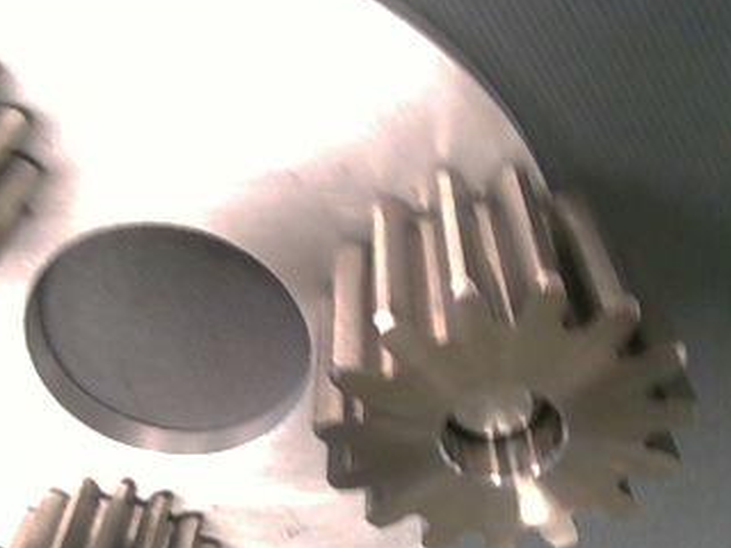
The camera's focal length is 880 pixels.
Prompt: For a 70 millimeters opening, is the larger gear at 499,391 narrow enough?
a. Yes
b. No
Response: a

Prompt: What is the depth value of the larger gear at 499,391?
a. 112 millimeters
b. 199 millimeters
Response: a

